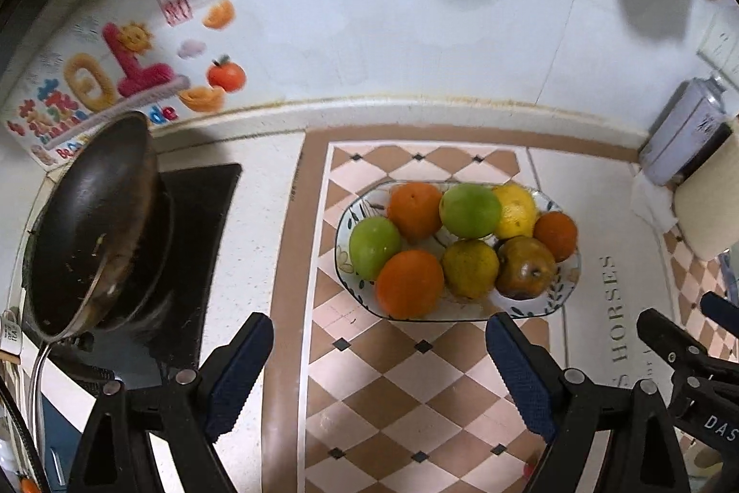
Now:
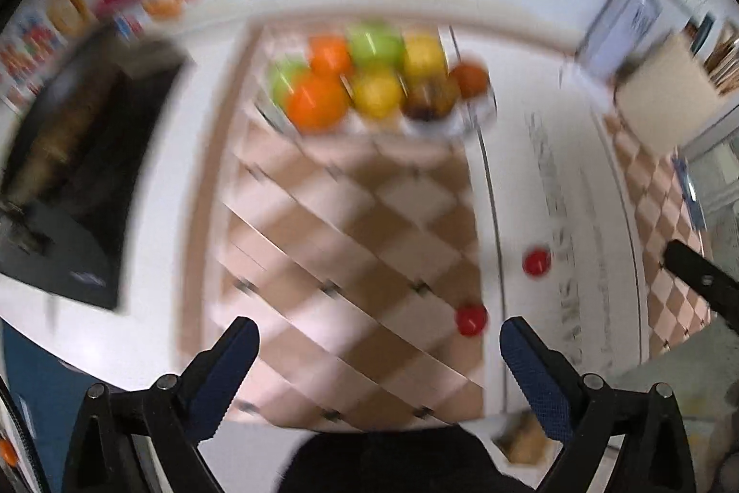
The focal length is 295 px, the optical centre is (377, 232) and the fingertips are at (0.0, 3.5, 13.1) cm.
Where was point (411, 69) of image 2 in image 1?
[504, 229]
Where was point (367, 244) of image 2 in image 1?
[457, 421]
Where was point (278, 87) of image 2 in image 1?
[362, 250]
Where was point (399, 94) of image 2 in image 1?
[493, 270]
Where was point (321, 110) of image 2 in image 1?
[416, 295]
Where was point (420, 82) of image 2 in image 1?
[517, 259]
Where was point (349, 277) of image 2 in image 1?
[438, 447]
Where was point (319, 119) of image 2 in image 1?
[415, 306]
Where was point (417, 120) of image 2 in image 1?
[512, 299]
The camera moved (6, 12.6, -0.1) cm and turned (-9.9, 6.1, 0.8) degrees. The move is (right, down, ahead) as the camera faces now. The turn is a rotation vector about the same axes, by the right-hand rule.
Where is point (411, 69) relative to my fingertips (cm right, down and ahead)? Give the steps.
In image 1: (504, 229)
Lens distortion: too large to triangulate
Depth ≈ 28.4 cm
Right of the camera ≈ 3.7 cm
Down from the camera ≈ -17.6 cm
Offset = (right, down, depth) − fingertips = (3.7, -17.6, 28.4) − (0.0, 3.5, 13.1) = (3.7, -21.1, 15.3) cm
Would closing now pinch that exact spot? no
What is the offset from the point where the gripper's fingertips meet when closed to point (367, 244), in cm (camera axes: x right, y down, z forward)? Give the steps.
In image 1: (457, 421)
Lens distortion: too large to triangulate
Depth ≈ 27.8 cm
Right of the camera = (x − centre x) × depth ÷ focal length = (367 − 377) × 27.8 ÷ 295 = -0.9 cm
Down from the camera = (y − centre y) × depth ÷ focal length = (244 − 232) × 27.8 ÷ 295 = 1.1 cm
Offset = (right, down, depth) − fingertips = (-0.9, 1.1, 27.8) − (0.0, 3.5, 13.1) = (-0.9, -2.4, 14.7) cm
Would closing now pinch that exact spot? no
